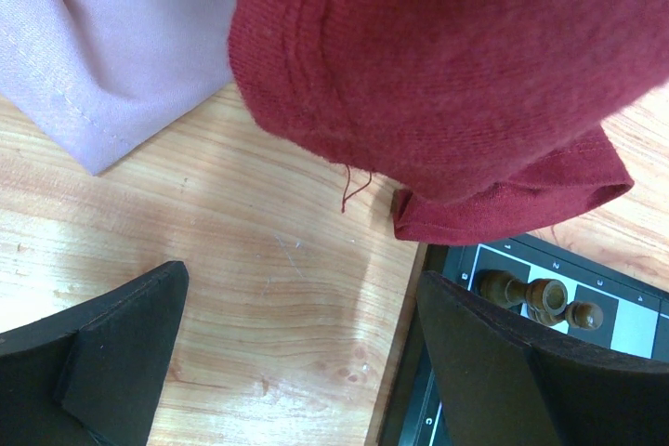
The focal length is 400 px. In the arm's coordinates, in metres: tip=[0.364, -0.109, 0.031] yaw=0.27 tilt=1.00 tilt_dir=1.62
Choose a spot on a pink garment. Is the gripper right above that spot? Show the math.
Pink garment: pixel (105, 65)
Where the gripper would land: (286, 275)
Error right in the picture ≈ -0.070 m
Error up in the picture ≈ 0.069 m
Picture right, in the arm's axes = (cos(yaw), sin(yaw)) = (cos(0.27), sin(0.27)) = (0.964, 0.267)
Picture up, in the arm's axes = (-sin(yaw), cos(yaw)) = (-0.267, 0.964)
Move = error right × picture right + error up × picture up = -0.070 × (0.964, 0.267) + 0.069 × (-0.267, 0.964) = (-0.086, 0.048) m
Target = tip + move = (0.364, -0.109) + (-0.086, 0.048) = (0.278, -0.061) m
Distance to move = √((-0.086)² + 0.048²) = 0.098 m
Lined up (within 0.02 m)? 0.098 ≥ 0.02, so no
